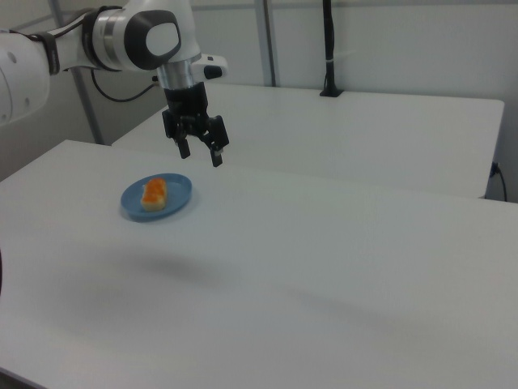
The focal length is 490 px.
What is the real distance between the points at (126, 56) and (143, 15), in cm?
6.7
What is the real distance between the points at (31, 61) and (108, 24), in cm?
19.2
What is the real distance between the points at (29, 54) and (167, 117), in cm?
38.5
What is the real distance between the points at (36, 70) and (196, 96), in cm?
33.0
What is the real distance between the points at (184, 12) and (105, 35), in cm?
14.0
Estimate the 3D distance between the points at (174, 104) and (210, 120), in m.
0.073
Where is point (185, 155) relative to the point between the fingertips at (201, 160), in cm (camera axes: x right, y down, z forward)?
-3.6, -1.3, 2.2
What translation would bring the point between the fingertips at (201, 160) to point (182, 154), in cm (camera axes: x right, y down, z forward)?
-4.2, -1.4, 1.4
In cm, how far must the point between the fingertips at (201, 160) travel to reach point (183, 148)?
4.9
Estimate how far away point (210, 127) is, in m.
0.911
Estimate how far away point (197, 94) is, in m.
0.900
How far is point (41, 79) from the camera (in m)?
0.620
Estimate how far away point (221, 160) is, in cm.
96.2
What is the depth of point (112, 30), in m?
0.759
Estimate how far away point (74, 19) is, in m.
0.810
